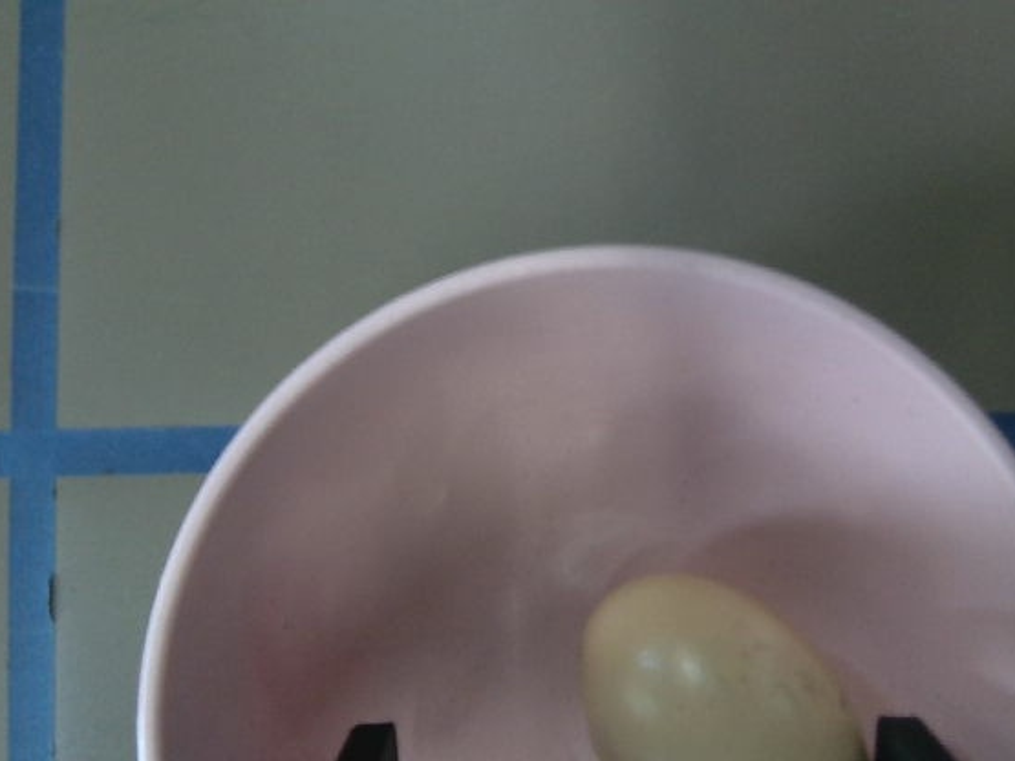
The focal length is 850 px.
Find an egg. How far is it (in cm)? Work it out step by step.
Location: (728, 745)
Opposite edges: (589, 726), (856, 726)
Size in pixels = 856 - 589 = 267 px
Actual size ~ 4.6 cm
Distance = focal length * actual size / size in pixels = 850 * 4.6 / 267 = 14.6 cm
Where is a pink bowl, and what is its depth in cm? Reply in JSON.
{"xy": [556, 425], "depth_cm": 15.5}
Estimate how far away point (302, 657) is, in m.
0.15
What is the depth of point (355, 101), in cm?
17.7
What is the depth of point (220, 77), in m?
0.18
